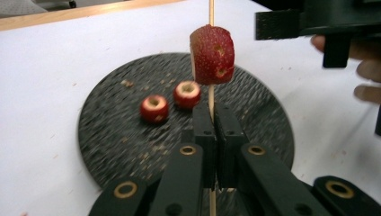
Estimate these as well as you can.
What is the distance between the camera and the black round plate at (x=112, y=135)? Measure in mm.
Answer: Depth: 178 mm.
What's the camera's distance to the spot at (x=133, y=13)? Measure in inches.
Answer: 15.2 in from the camera.
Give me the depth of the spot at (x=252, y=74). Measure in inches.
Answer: 11.7 in, roughly.
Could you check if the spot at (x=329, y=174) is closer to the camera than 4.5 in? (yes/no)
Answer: No.
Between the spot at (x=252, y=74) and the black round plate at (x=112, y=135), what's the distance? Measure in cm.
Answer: About 21.7 cm.
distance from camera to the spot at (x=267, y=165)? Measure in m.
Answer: About 0.062 m.
